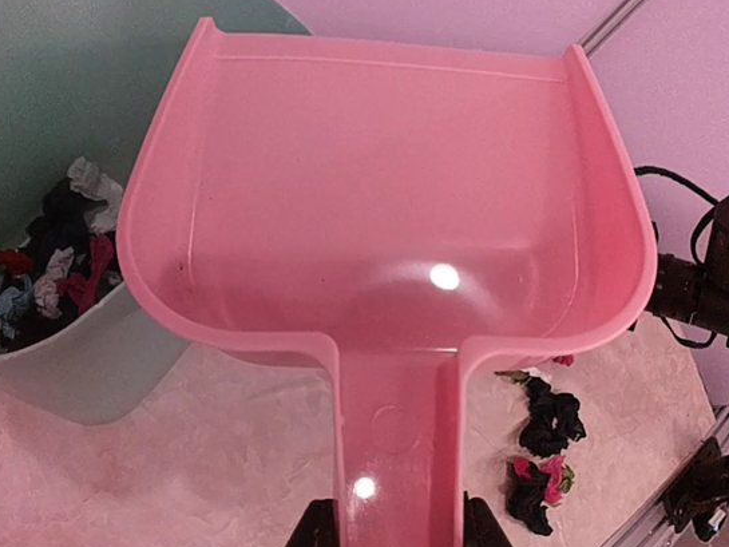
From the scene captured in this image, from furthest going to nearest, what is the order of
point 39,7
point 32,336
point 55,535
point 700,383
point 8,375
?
point 700,383, point 32,336, point 55,535, point 39,7, point 8,375

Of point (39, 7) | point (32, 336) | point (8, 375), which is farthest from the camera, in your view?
point (32, 336)

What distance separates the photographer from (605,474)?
483mm

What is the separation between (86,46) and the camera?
25.0 centimetres

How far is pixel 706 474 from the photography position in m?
0.508

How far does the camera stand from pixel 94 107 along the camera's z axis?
29.9 centimetres

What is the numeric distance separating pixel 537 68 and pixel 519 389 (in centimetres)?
40.2

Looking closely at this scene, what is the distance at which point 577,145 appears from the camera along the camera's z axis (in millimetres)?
141

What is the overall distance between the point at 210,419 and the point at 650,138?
0.838 meters

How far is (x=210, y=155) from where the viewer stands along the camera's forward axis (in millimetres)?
143

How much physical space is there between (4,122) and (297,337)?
306mm

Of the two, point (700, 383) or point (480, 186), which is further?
point (700, 383)

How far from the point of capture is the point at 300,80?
5.99 inches

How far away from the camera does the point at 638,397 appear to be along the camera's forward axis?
0.561m

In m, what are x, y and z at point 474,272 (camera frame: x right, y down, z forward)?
(0.031, 0.000, 0.132)

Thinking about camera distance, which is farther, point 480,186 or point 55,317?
point 55,317

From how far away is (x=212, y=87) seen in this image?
0.151 m

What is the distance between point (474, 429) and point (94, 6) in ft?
1.556

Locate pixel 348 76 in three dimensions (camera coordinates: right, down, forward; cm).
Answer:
(-0.6, -6.7, 15.3)

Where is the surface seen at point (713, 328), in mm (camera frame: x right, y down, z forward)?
(312, 48, 341)

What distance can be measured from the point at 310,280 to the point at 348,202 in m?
0.026

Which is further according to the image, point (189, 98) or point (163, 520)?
point (163, 520)

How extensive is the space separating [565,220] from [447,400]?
8.0cm
